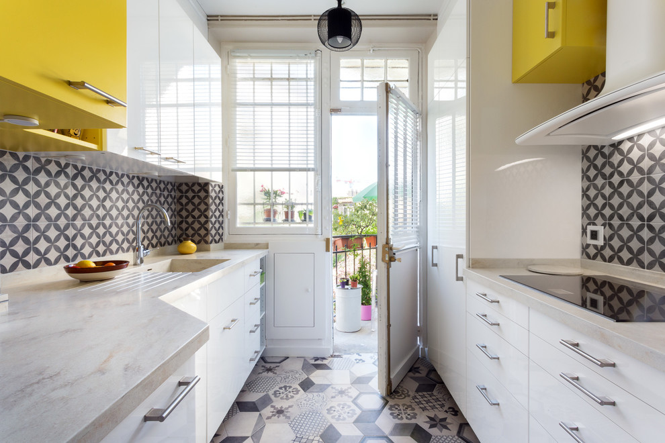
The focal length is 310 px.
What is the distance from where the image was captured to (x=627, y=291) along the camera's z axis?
3.70ft

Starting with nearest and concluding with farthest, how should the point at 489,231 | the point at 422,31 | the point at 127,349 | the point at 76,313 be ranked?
the point at 127,349 < the point at 76,313 < the point at 489,231 < the point at 422,31

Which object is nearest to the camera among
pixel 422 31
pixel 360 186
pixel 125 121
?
pixel 125 121

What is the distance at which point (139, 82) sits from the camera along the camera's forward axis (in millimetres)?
1405

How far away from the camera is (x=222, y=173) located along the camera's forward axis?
2654 mm

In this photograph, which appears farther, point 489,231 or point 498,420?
point 489,231

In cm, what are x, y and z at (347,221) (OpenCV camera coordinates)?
(19, 0, 394)

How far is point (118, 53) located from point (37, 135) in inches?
15.7

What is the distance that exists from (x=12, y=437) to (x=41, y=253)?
1.33 meters

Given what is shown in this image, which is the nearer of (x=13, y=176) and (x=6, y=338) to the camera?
(x=6, y=338)

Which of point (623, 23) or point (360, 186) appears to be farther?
point (360, 186)

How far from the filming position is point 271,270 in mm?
2650

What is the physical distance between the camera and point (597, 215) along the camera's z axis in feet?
5.22

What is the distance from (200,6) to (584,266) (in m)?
3.21

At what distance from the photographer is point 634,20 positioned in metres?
1.11

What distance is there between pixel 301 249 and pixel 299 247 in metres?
0.02

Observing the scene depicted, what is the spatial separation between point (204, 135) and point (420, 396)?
7.55ft

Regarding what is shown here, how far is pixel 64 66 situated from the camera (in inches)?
35.2

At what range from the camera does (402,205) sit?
2227mm

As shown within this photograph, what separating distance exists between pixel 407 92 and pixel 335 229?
2.07m

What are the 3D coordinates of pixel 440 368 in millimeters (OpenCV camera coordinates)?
(750, 1019, 2131)

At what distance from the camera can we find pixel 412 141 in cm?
246

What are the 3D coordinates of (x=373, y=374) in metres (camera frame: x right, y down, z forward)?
(0.30, 1.15, 2.31)
